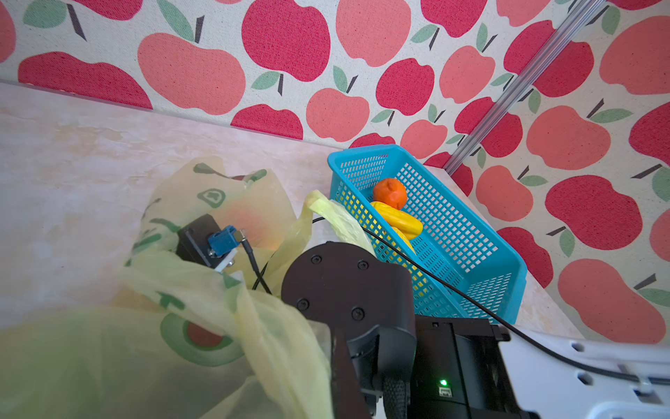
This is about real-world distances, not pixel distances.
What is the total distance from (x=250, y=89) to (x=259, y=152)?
0.459ft

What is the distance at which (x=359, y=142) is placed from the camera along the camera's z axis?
72.5 centimetres

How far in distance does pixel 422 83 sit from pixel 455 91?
127 millimetres

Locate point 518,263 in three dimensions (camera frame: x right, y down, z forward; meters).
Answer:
(0.348, 0.101, 0.435)

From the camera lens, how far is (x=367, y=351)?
121mm

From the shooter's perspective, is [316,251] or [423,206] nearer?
[316,251]

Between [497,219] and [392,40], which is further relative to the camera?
[497,219]

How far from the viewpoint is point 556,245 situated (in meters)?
0.646

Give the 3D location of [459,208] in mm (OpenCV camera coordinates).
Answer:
(268, 7, 487)

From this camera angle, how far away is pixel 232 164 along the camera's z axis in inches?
17.82

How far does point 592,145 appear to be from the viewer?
0.595 meters

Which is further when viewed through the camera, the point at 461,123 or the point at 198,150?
the point at 461,123

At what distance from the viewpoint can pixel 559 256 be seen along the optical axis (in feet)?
2.099

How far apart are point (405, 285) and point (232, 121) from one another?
56.0 cm

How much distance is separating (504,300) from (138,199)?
1.828 ft

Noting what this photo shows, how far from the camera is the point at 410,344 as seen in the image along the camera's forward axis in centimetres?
11.6

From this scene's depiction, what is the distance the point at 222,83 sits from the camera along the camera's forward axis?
50.0 centimetres

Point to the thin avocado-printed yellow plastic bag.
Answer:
(220, 182)
